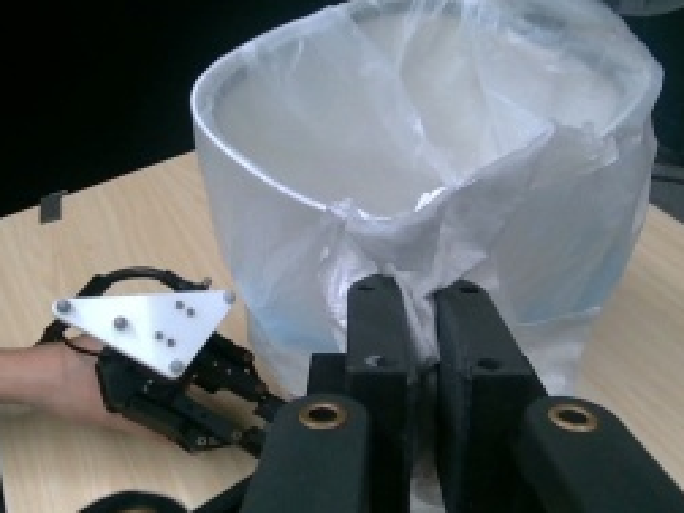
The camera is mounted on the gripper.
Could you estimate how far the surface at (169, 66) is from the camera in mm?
Close to 1241mm.
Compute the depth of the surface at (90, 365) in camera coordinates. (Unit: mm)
It's 374mm away.
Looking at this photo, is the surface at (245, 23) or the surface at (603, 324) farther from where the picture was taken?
Farther: the surface at (245, 23)
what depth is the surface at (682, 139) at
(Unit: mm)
It's roughly 1669mm from the lens.
